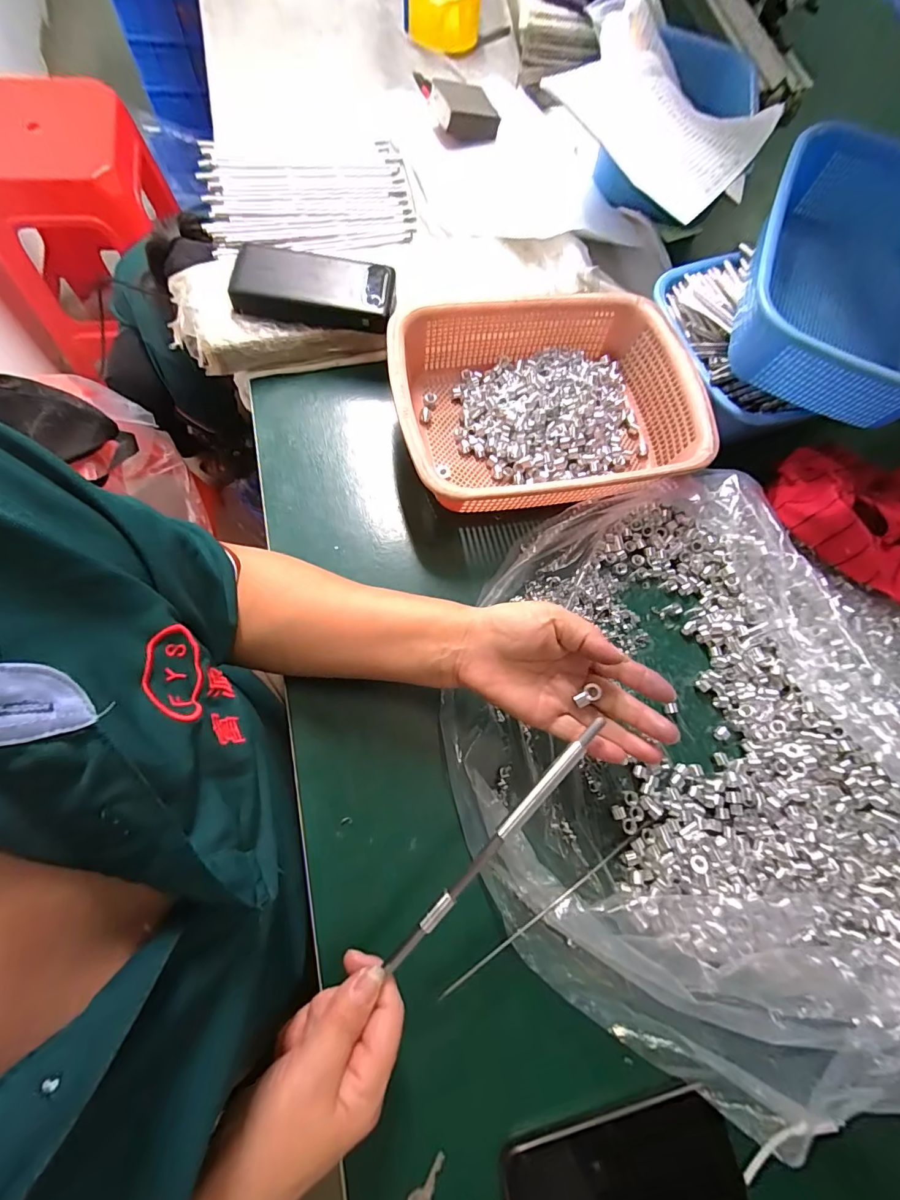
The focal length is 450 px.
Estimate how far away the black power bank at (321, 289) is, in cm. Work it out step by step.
Endpoints: (230, 276), (395, 302)
Actual size ≈ 16.7 cm
Size in pixels = √((395 − 230)² + (302 − 276)²) = 167 px
Distance from the camera = focal length × actual size / size in pixels = 450 × 16.7 / 167 = 45.0 cm
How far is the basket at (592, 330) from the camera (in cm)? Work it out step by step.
Endpoints: (397, 421), (704, 386)
Actual size ≈ 30.1 cm
Size in pixels = √((704 − 397)² + (421 − 386)²) = 309 px
Distance from the camera = focal length × actual size / size in pixels = 450 × 30.1 / 309 = 43.8 cm
